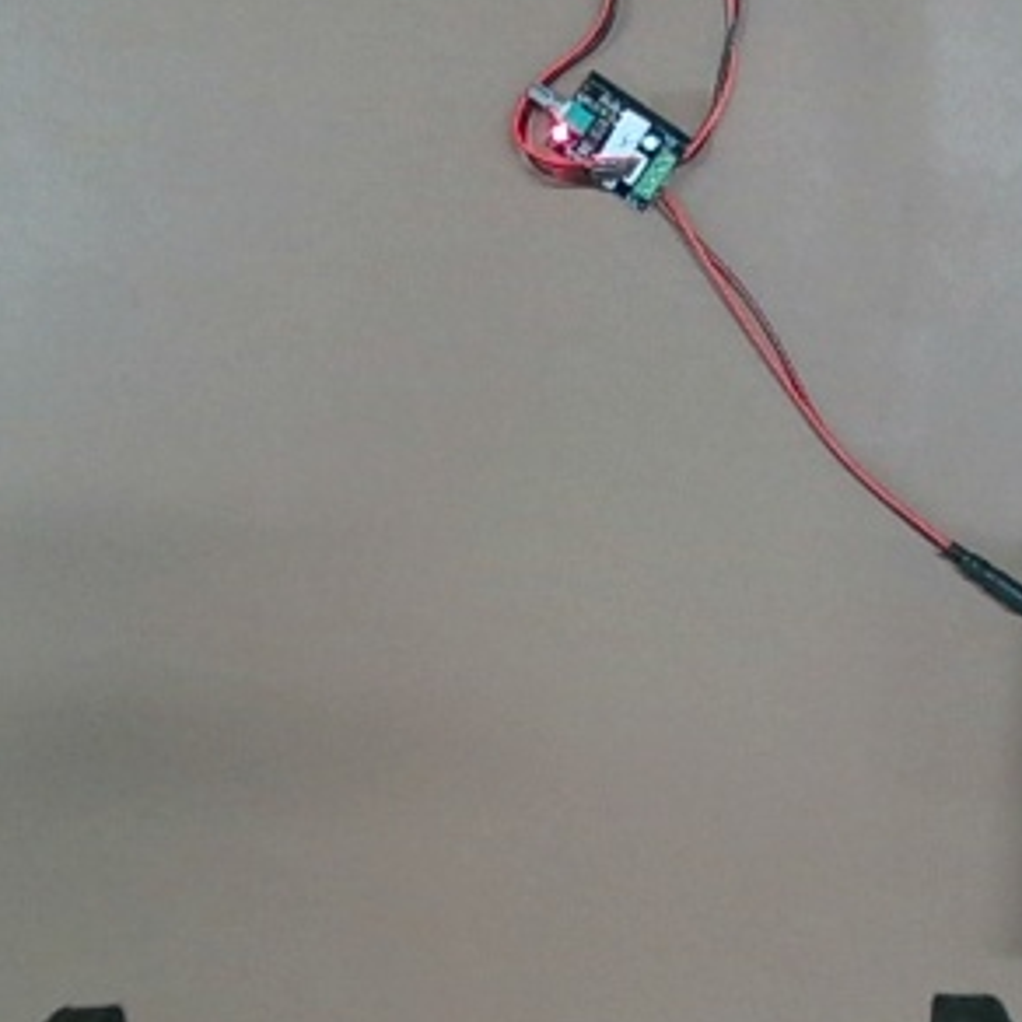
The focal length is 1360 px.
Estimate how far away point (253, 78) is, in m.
0.548
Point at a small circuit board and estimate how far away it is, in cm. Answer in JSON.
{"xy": [624, 138], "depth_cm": 54.1}
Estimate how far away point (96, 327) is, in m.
0.561
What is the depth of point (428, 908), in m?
0.595
